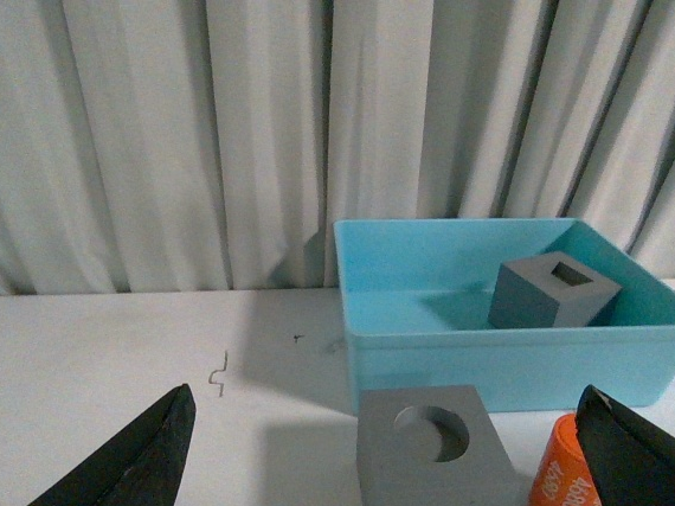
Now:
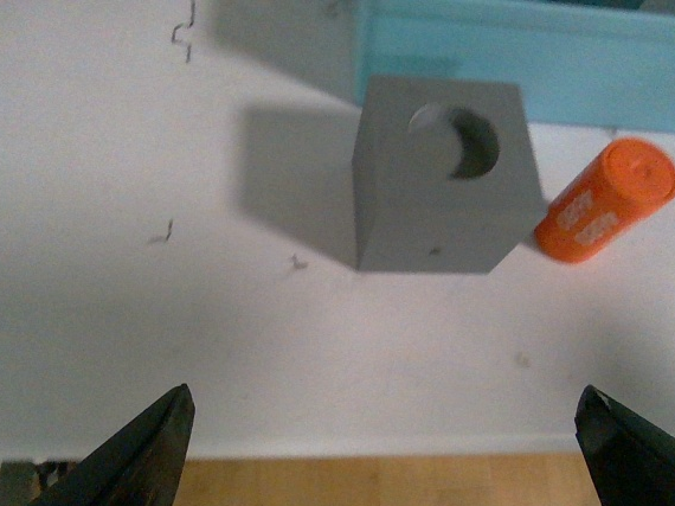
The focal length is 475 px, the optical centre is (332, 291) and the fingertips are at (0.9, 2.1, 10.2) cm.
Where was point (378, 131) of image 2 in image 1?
[370, 432]
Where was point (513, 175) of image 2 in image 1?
[485, 454]
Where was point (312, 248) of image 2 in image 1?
out of view
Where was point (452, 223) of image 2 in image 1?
[444, 500]
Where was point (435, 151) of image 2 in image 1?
[418, 442]
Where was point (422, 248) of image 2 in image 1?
out of view
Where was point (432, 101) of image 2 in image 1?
[410, 404]
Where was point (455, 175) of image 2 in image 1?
[438, 460]
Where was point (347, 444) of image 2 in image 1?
out of view
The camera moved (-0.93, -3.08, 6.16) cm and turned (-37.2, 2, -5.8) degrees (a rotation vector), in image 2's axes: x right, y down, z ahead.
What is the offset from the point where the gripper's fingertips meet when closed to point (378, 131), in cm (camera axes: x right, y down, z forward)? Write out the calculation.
In image 1: (370, 432)
Lens distortion: small
Without the rotation = (370, 432) rotated by (37.2, -2, 5.8) degrees = (355, 115)
Disparity in x = 355 − 378 = -23 px
Pixels from centre = 355 − 332 = 23 px
Depth = (focal length × move right − pixels from centre × move ahead) ÷ disparity = (475 × (-0.93) − 23 × 6.16) ÷ (-23) = (-441.75 − 141.68) ÷ (-23) = -583.43 ÷ (-23) = 25.4 cm
Right of the camera = (x − centre x) × depth ÷ focal length = (378 − 332) × 25.4 ÷ 475 = 2.5 cm
Down from the camera = (y − centre y) × depth ÷ focal length = (131 − 291) × 25.4 ÷ 475 = -8.6 cm
From the fingertips = (right, down, depth) − fingertips = (2.5, -8.6, 25.4) − (0.9, 2.1, 10.2) = (1.6, -10.7, 15.2) cm
Between the fingers? no
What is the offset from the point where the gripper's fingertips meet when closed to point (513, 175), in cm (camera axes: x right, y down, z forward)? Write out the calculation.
In image 1: (485, 454)
Lens distortion: small
Without the rotation = (485, 454) rotated by (37.2, -2, 5.8) degrees = (464, 149)
Disparity in x = 464 − 513 = -49 px
Pixels from centre = 464 − 332 = 132 px
Depth = (focal length × move right − pixels from centre × move ahead) ÷ disparity = (475 × (-0.93) − 132 × 6.16) ÷ (-49) = (-441.75 − 813.12) ÷ (-49) = -1254.87 ÷ (-49) = 25.6 cm
Right of the camera = (x − centre x) × depth ÷ focal length = (513 − 332) × 25.6 ÷ 475 = 9.8 cm
Down from the camera = (y − centre y) × depth ÷ focal length = (175 − 291) × 25.6 ÷ 475 = -6.3 cm
From the fingertips = (right, down, depth) − fingertips = (9.8, -6.3, 25.6) − (0.9, 2.1, 10.2) = (8.9, -8.4, 15.4) cm
Between the fingers? no
